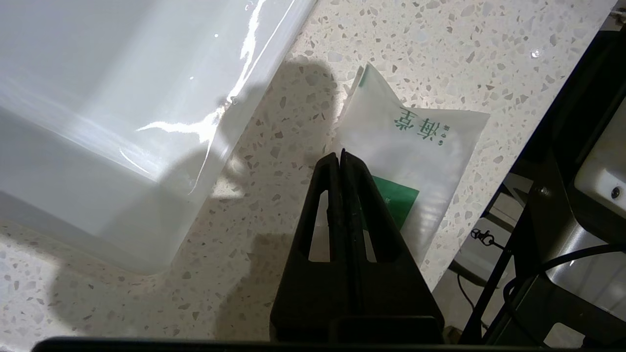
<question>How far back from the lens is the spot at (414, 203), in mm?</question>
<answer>149mm</answer>
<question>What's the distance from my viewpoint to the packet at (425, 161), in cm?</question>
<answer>14cm</answer>
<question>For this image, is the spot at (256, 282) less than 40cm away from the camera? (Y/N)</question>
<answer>Y</answer>
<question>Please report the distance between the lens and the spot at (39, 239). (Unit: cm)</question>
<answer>15cm</answer>
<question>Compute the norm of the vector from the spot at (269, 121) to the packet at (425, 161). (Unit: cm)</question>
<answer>7cm</answer>
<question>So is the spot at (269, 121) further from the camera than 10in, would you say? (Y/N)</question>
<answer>N</answer>
